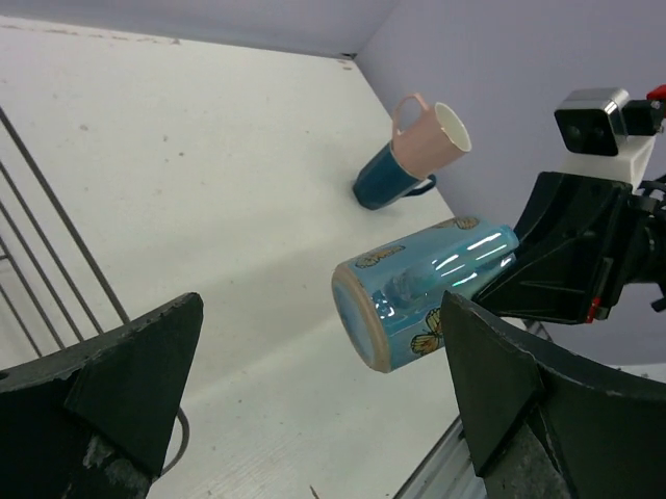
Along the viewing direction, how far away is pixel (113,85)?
50.3 cm
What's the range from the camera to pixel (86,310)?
36.7 cm
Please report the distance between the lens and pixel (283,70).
74.4 cm
